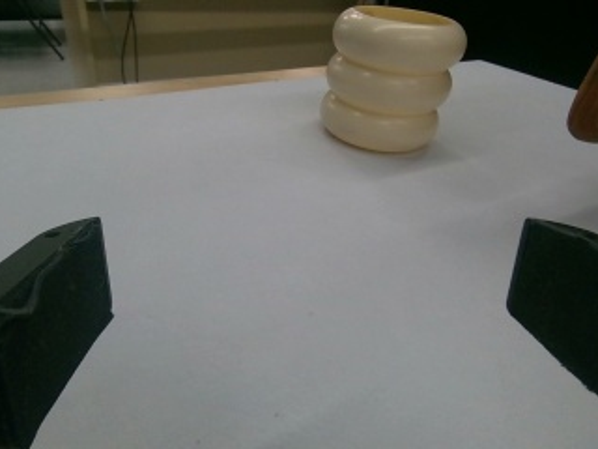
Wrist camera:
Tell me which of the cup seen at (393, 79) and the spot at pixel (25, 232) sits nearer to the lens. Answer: spot at pixel (25, 232)
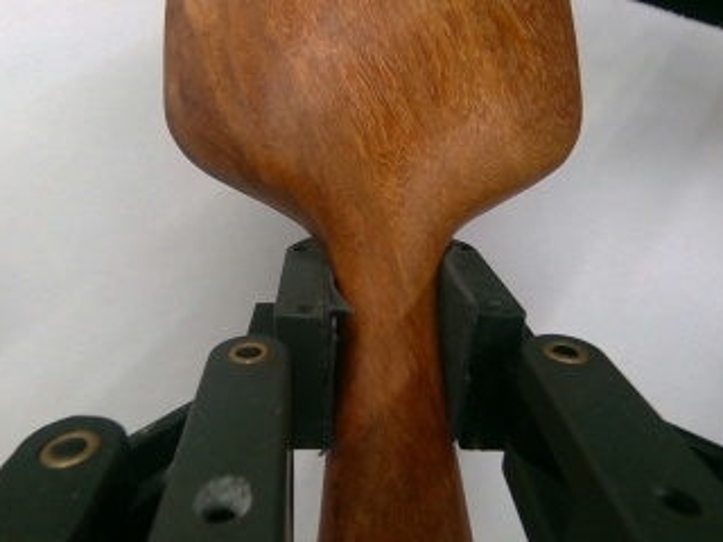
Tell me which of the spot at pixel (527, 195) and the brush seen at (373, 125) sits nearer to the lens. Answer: brush seen at (373, 125)
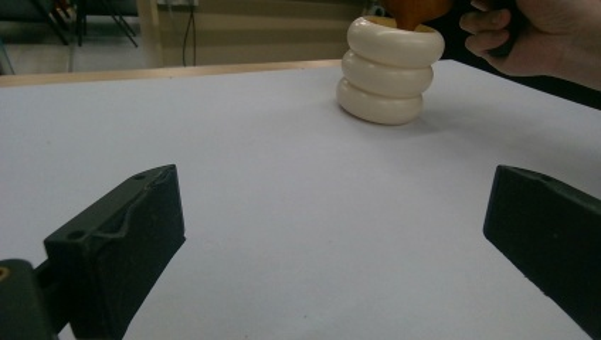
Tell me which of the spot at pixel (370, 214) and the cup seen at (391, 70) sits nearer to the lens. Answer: spot at pixel (370, 214)
